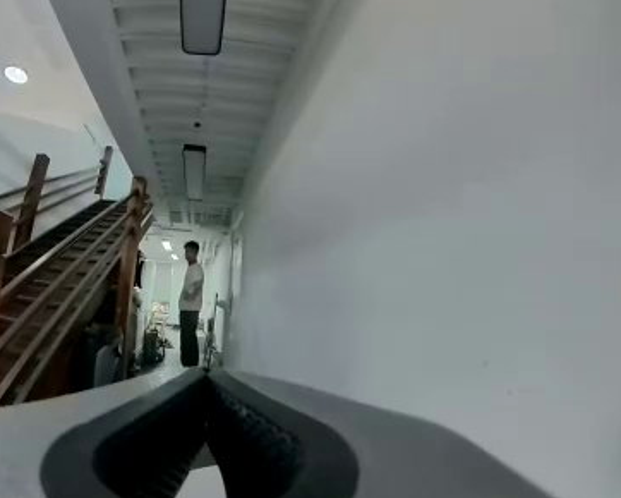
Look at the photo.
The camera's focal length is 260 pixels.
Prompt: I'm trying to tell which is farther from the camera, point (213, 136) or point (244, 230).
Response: point (244, 230)

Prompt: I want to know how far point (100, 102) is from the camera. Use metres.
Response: 1.30

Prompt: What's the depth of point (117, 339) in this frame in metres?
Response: 1.81

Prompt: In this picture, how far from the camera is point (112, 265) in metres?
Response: 2.13

